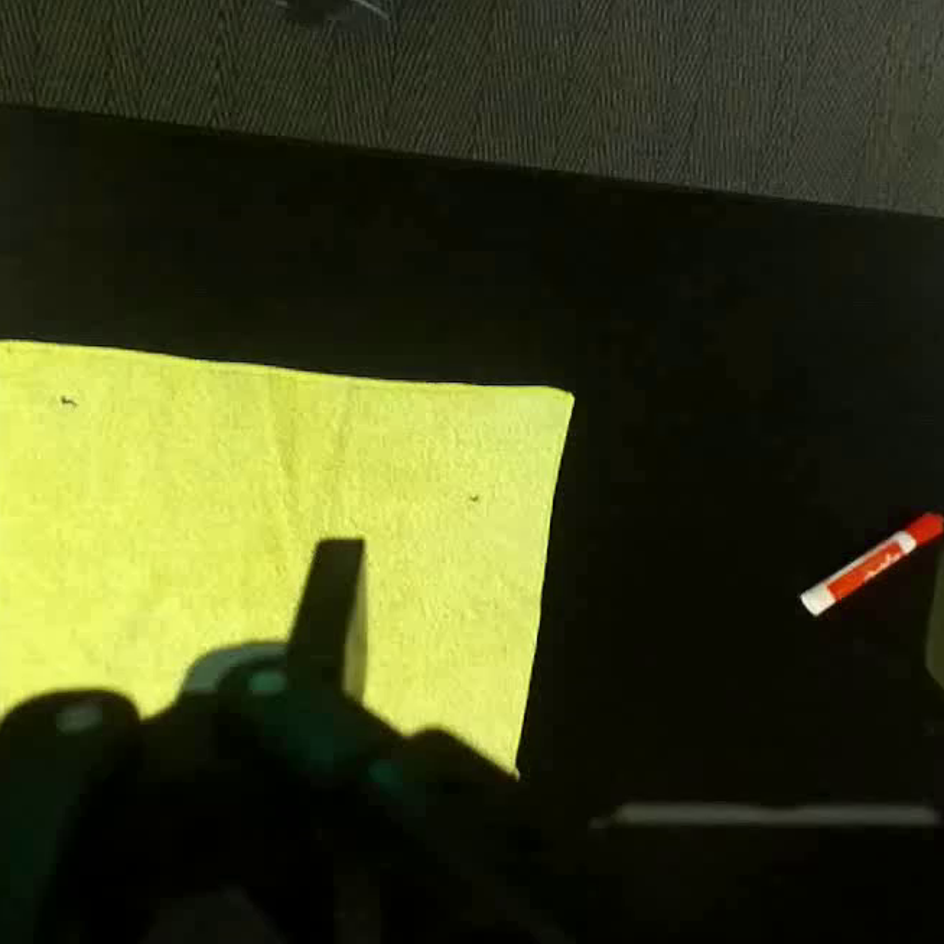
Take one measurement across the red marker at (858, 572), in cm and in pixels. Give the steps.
Real span ≈ 12.3 cm
Opposite edges: (805, 607), (943, 518)
Span in pixels = √((943 - 805)² + (607 - 518)²) = 164 px
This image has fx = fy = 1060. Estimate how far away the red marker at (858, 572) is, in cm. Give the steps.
Distance = focal length × real span / span in pixels = 1060 × 12.3 / 164 = 79.5 cm
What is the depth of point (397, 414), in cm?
67.7
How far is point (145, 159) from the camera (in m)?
0.599
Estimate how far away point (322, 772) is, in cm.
9.5
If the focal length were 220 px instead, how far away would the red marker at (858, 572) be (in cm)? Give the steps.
Distance = focal length × real span / span in pixels = 220 × 12.3 / 164 = 16.5 cm
